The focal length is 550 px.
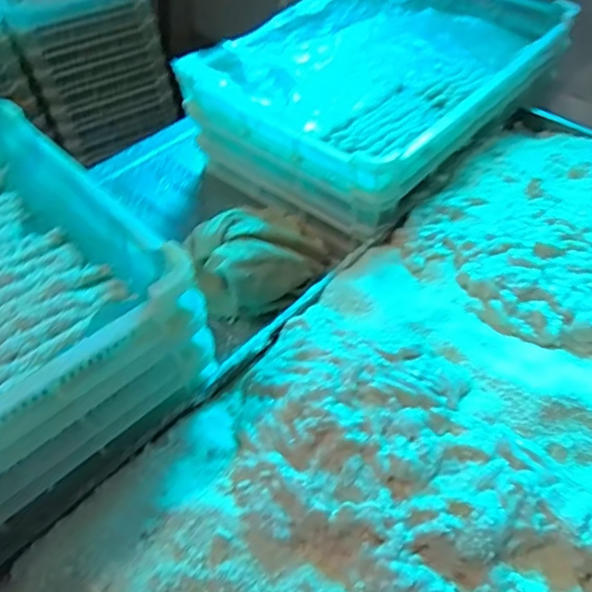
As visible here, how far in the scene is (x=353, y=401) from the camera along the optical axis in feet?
1.755

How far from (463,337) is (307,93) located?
0.494m

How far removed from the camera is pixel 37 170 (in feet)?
2.052

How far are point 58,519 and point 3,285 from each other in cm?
22.2

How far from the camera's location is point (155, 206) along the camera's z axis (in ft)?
3.026

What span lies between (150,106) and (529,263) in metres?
1.681

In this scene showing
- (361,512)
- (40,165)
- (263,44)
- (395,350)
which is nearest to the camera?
(361,512)

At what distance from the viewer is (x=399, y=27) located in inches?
40.07

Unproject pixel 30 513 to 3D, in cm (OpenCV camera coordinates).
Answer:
(-23.2, 19.2, 49.7)

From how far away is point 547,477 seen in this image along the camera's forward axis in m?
0.475

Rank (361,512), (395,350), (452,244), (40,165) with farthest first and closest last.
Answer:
1. (452,244)
2. (40,165)
3. (395,350)
4. (361,512)

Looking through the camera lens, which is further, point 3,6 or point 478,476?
point 3,6

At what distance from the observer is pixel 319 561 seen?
486 millimetres

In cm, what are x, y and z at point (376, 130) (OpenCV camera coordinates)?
(11.7, -23.6, 78.0)

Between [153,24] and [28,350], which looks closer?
[28,350]

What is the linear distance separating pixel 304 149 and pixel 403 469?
0.462 m

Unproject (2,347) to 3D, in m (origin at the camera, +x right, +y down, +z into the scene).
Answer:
(-0.245, 0.044, 0.480)

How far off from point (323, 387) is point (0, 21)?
161.5 centimetres

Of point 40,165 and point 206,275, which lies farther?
point 206,275

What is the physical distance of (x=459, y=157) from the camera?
83.0 centimetres

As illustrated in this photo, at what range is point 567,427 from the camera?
1.636 feet

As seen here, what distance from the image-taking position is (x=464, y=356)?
570 mm

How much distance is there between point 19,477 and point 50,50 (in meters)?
1.577
